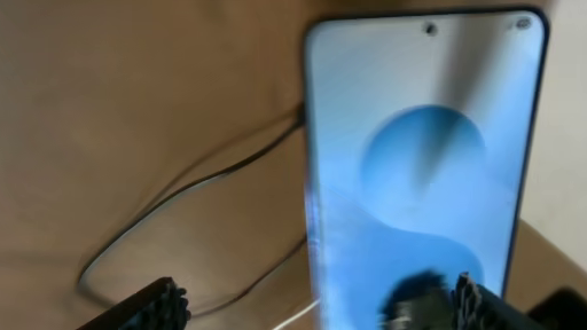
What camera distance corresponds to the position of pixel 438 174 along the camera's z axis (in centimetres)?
11.9

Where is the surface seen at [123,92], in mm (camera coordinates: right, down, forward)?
(-96, -41, 220)

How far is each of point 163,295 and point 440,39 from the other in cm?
10.0

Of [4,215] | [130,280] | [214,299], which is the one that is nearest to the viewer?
[4,215]

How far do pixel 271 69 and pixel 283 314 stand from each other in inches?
18.84

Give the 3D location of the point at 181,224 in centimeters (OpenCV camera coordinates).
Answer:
(-9.4, 5.0, 32.5)

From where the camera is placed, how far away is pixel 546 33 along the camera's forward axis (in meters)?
0.10

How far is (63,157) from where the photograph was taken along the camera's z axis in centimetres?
22.7

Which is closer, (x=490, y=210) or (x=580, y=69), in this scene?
(x=490, y=210)

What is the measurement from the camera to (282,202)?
39.0 cm

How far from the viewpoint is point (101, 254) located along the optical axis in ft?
0.98

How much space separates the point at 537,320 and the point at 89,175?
0.27 meters

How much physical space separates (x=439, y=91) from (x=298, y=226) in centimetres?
35.2

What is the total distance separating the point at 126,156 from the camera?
24.9cm

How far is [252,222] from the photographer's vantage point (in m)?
0.39

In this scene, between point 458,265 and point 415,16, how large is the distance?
3.53 inches

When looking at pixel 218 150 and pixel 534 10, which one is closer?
pixel 534 10

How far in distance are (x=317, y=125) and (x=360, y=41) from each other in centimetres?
2.6

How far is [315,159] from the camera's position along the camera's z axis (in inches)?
4.53

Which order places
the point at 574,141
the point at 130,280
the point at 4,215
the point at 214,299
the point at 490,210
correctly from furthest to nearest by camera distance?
1. the point at 574,141
2. the point at 214,299
3. the point at 130,280
4. the point at 4,215
5. the point at 490,210

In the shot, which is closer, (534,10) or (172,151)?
(534,10)

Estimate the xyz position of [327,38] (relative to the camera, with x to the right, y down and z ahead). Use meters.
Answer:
(0.009, -0.034, 0.100)

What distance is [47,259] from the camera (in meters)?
0.27
